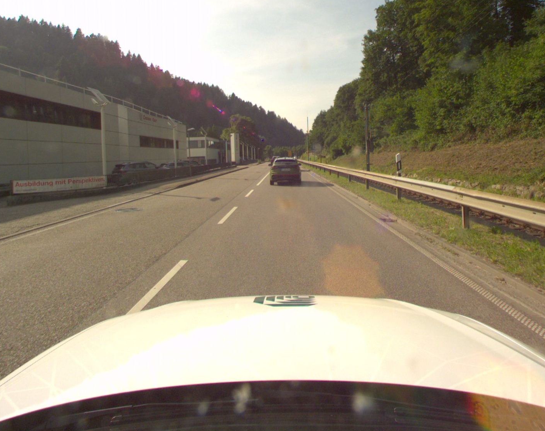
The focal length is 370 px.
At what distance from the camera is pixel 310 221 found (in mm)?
8977

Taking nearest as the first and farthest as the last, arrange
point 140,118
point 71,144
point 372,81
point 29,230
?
point 29,230
point 71,144
point 140,118
point 372,81

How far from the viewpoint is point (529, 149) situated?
18.5 metres

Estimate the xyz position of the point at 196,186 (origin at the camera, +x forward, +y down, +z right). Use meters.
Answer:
(20.35, -1.63, -4.10)

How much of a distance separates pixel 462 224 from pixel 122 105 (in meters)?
37.4

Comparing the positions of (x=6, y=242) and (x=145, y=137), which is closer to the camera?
(x=6, y=242)

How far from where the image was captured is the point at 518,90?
20.3 meters

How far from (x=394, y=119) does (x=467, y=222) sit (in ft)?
141

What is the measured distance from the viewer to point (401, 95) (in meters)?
53.6

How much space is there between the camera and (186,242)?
6.93m

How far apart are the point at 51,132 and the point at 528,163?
92.4ft

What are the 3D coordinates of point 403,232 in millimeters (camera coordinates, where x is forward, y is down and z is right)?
(7453, 308, 2575)

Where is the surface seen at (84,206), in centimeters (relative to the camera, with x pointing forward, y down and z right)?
(1191, -32, -586)

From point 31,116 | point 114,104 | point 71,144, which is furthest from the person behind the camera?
point 114,104

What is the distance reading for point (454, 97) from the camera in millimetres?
31438

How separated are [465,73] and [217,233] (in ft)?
102

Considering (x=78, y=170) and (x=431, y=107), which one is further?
(x=431, y=107)

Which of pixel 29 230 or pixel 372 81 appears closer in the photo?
pixel 29 230

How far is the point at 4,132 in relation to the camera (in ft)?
68.7

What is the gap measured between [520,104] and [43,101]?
101 feet

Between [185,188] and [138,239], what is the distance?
38.2 ft

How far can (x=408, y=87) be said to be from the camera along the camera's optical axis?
61934 mm

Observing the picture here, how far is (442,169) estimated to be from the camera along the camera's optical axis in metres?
25.3
